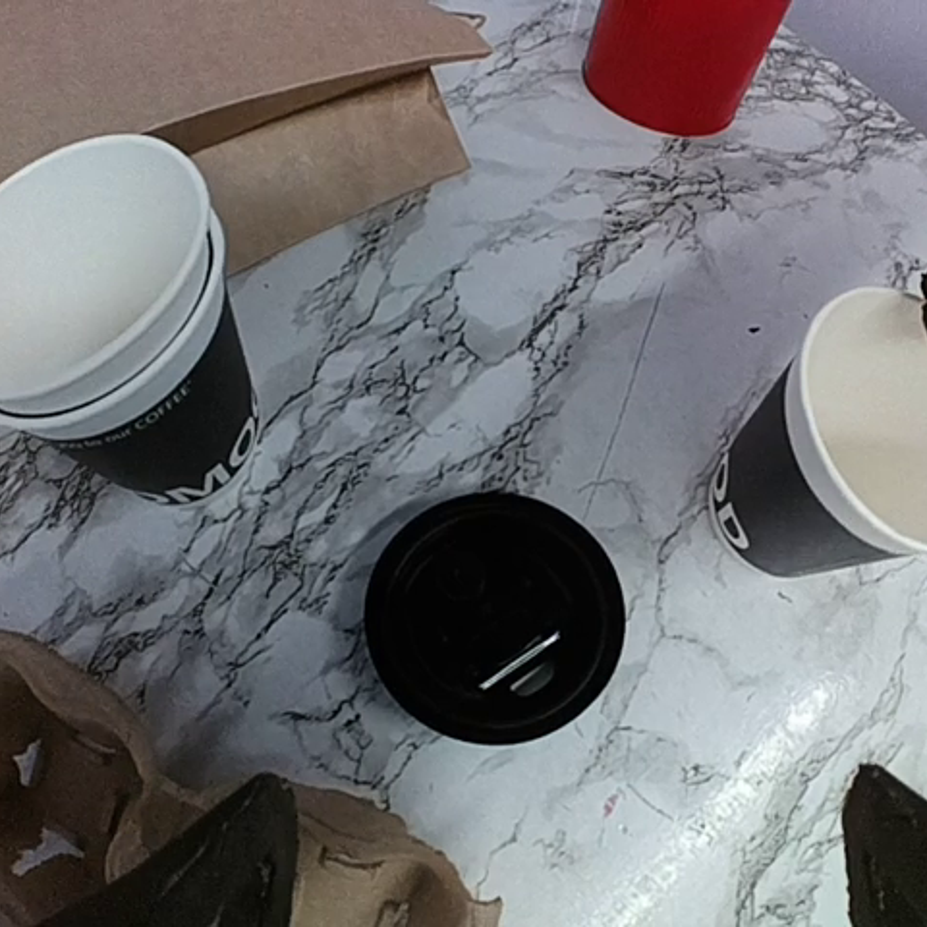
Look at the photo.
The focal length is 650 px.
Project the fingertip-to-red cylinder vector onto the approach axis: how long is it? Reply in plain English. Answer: Looks like 12.5 inches.
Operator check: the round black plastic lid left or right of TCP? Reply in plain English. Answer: Looks like left.
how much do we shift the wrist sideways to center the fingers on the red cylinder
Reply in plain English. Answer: That's 2.4 inches to the right.
